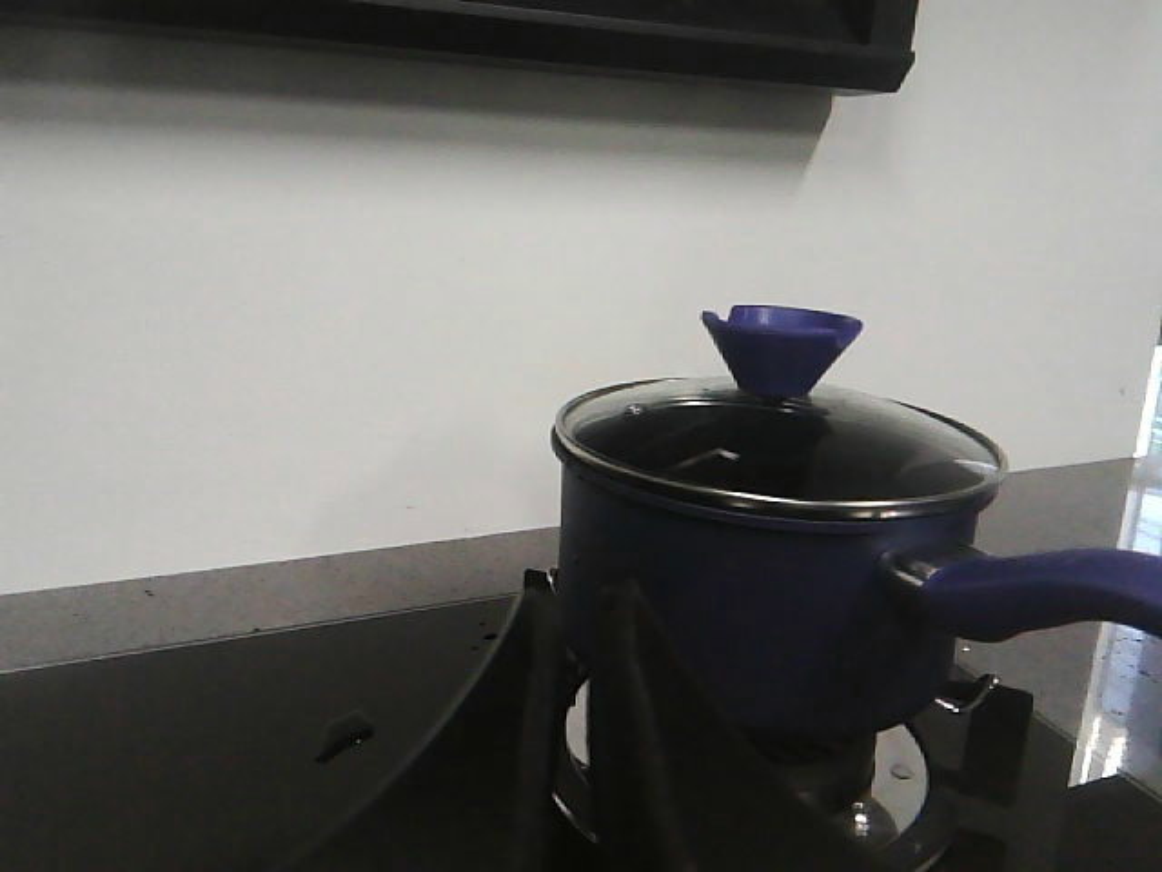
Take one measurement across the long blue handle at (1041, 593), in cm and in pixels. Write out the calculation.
Physical size: about 2.1 cm
Opposite edges: (1040, 554), (1042, 626)
Apparent size = sqrt((1042 - 1040)^2 + (626 - 554)^2) = 72 px
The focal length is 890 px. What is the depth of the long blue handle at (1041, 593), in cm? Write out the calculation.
Distance from the camera = focal length * physical size / apparent size = 890 * 2.1 / 72 = 26.0 cm
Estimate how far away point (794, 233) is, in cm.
63.8
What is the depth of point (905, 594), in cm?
28.0
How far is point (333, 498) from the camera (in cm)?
56.4
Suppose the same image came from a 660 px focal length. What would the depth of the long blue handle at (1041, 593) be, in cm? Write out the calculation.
Distance from the camera = focal length * physical size / apparent size = 660 * 2.1 / 72 = 19.2 cm
